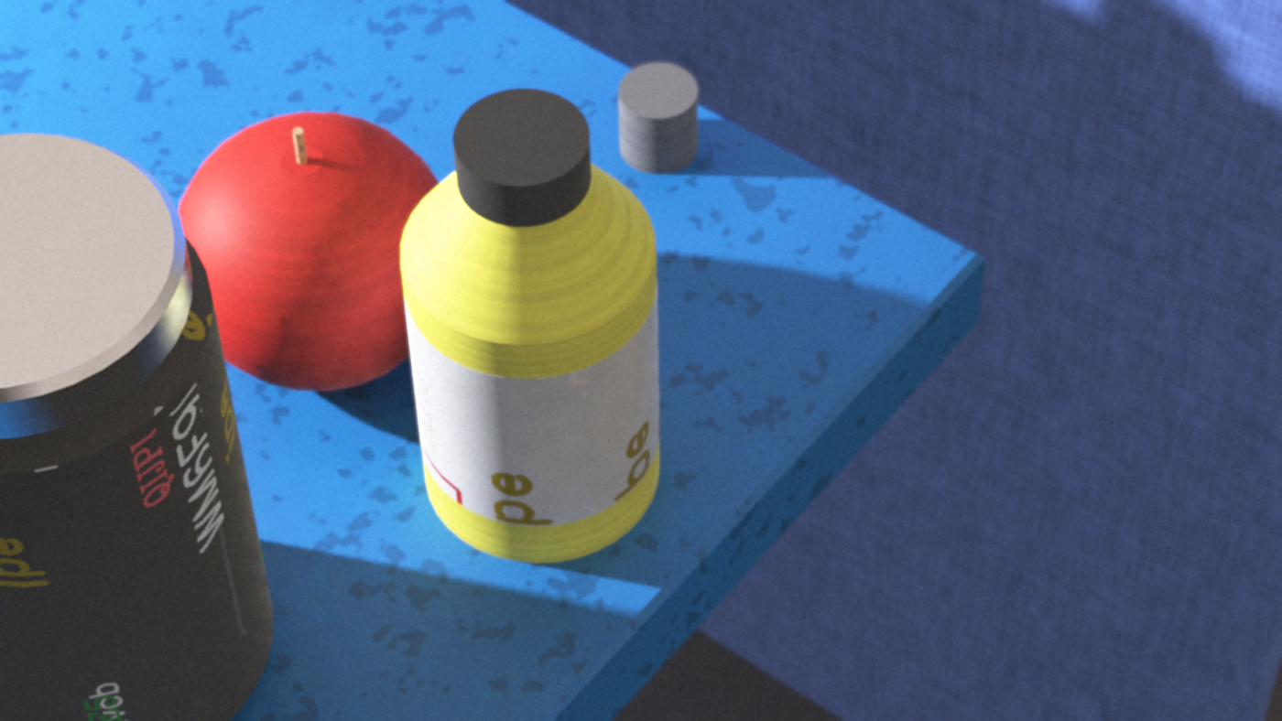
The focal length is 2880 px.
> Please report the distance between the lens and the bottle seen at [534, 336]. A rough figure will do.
About 637 mm.
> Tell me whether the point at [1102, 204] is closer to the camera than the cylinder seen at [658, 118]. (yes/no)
No.
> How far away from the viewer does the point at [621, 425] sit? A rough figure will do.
I'd estimate 673 mm.
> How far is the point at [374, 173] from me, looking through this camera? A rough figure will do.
Roughly 700 mm.
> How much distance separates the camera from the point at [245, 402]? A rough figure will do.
734 mm.
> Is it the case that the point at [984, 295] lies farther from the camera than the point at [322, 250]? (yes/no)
Yes.
